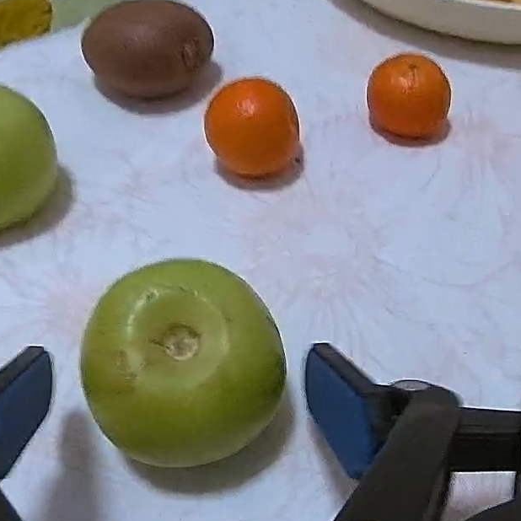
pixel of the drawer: not in the image
green apple position in the image: (183, 360)
the brown kiwi depth: 26cm
